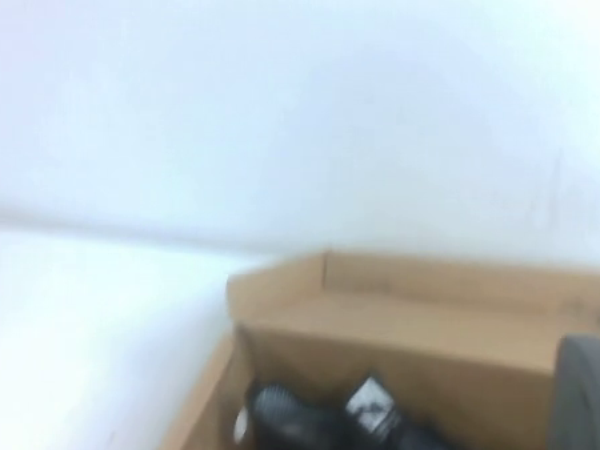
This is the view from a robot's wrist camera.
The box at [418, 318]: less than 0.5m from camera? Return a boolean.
false
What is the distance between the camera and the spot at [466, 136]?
0.757m
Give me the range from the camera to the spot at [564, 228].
0.785m
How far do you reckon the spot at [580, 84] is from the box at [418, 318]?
0.247m
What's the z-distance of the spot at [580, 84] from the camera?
0.680m
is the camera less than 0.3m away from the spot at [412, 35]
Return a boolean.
false
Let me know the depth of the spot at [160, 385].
0.825m
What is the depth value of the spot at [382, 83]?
0.752m
